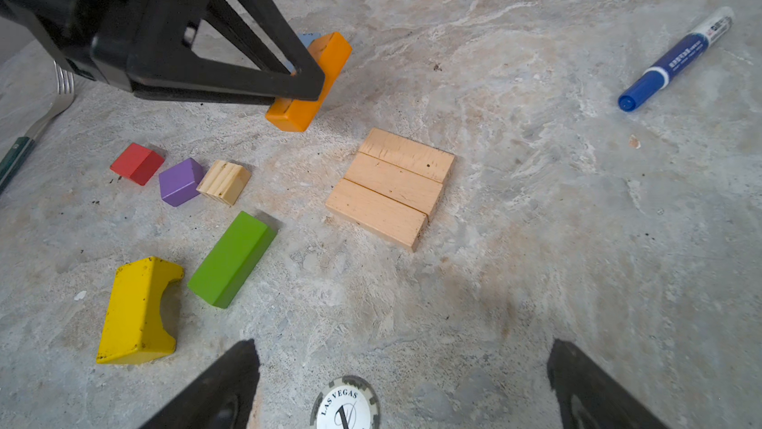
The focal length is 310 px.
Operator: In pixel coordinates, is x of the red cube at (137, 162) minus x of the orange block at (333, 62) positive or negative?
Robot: Negative
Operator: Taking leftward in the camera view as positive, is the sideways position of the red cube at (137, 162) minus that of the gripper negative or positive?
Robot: Positive
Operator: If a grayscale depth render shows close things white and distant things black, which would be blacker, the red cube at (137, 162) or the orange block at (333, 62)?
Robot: The red cube
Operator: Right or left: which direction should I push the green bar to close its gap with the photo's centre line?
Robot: Right
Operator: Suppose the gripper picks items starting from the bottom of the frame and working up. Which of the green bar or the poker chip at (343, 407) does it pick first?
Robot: The poker chip
